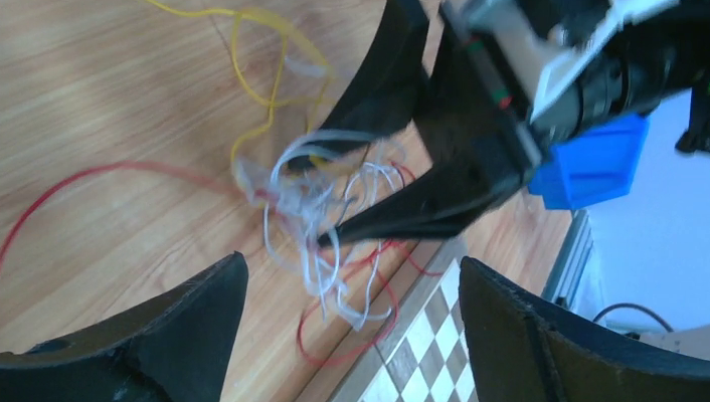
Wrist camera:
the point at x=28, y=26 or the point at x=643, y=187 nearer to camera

point at x=28, y=26

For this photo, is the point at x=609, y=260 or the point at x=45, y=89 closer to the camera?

point at x=45, y=89

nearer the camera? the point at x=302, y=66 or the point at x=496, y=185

point at x=496, y=185

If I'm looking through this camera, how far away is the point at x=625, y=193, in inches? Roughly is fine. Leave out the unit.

21

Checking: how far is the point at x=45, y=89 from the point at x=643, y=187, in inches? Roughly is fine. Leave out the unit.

32

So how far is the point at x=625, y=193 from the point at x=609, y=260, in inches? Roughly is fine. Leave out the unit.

15

